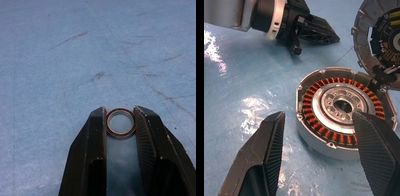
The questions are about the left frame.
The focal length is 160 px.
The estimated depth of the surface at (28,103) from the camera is 12.2 cm.
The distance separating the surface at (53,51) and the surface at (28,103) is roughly 6.3 cm.
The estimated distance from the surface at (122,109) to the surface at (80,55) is 7.5 cm.
